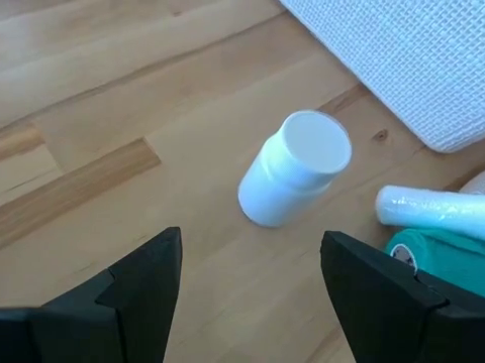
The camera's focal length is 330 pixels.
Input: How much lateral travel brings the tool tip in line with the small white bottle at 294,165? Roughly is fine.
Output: Right 2 cm
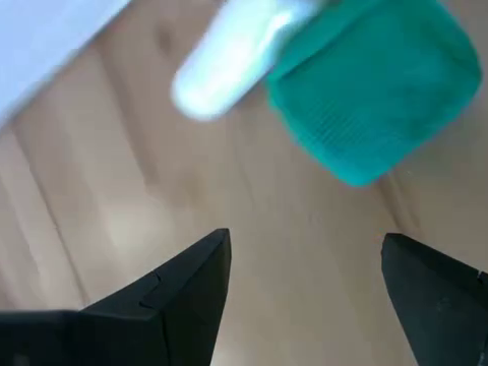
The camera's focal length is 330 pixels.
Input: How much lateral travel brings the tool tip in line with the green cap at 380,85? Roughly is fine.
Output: Right 2 cm
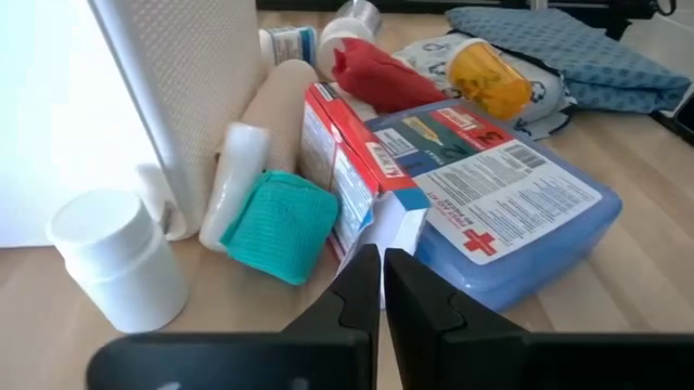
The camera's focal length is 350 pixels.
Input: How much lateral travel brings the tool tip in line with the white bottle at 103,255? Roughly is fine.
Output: Left 12 cm
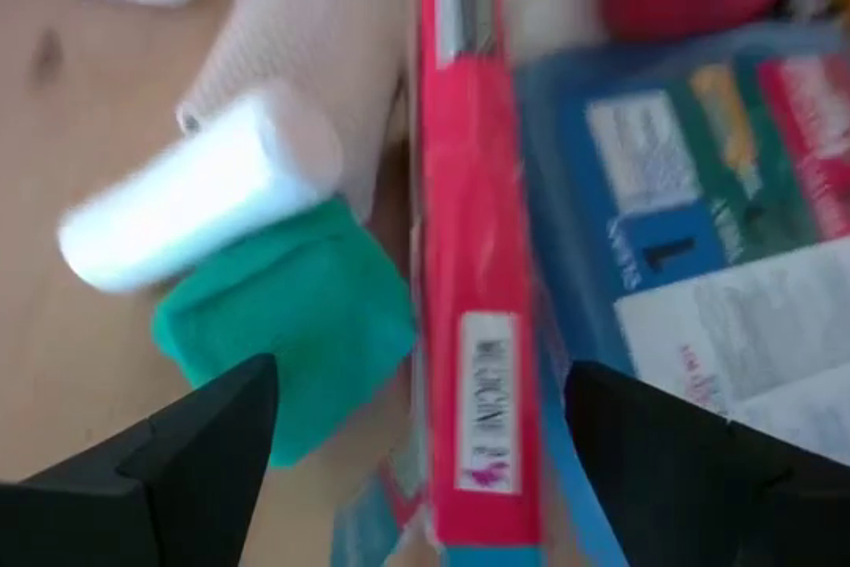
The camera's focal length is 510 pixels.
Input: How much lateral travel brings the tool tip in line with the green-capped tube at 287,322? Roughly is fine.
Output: Left 3 cm
